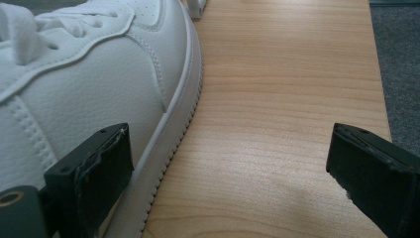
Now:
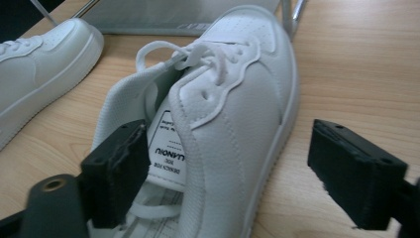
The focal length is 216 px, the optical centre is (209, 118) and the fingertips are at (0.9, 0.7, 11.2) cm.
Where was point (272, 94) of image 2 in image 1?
[146, 76]
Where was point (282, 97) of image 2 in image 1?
[163, 79]
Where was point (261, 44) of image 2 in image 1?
[135, 15]
